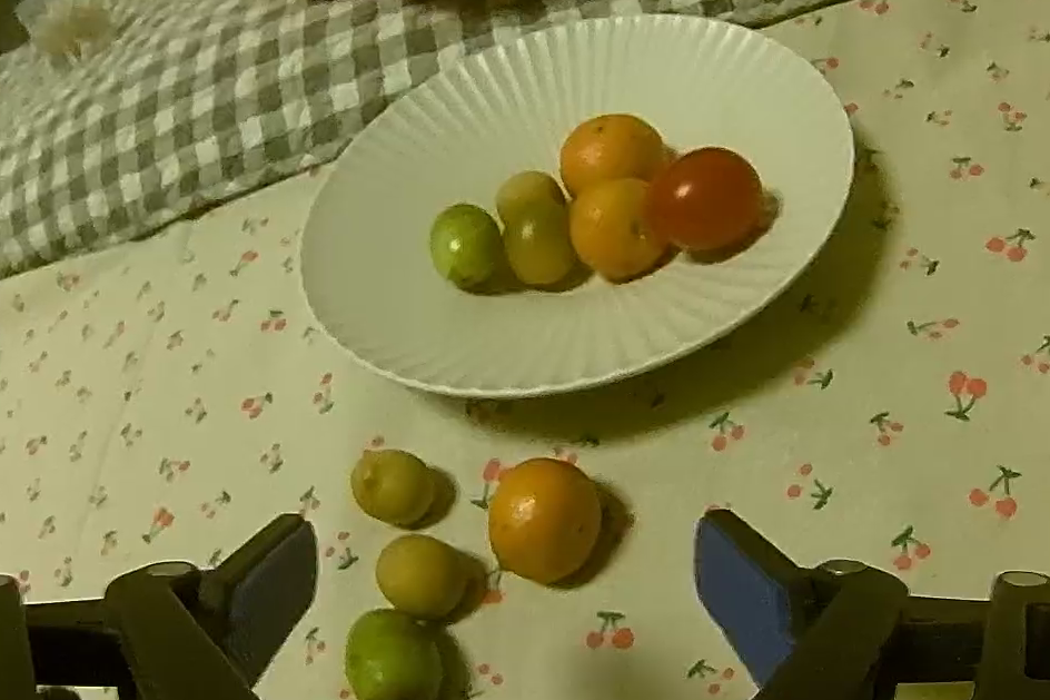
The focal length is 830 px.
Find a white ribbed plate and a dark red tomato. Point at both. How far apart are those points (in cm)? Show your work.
White ribbed plate: at (713, 84), depth ≈ 31.9 cm
Dark red tomato: at (706, 199), depth ≈ 25.4 cm
Gap in the image plane ≈ 6.2 cm
Depth gap = 31.9 − 25.4 = 6.5 cm
Total distance = √(gap in the image plane² + depth gap²) = √(6.2² + 6.5²) = 9.0 cm
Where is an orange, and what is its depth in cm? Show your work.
Position in the image: (546, 511)
Edge pixels: (522, 575), (567, 463)
Size in the image = √((567 − 522)² + (575 − 463)²) = 121 px
Real size ≈ 3.4 cm
Distance = focal length × real size / size in the image = 830 × 3.4 / 121 = 23.3 cm
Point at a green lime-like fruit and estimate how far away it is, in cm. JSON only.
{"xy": [392, 657], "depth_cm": 21.1}
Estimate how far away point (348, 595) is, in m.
0.25
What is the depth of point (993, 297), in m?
0.23
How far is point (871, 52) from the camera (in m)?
0.33
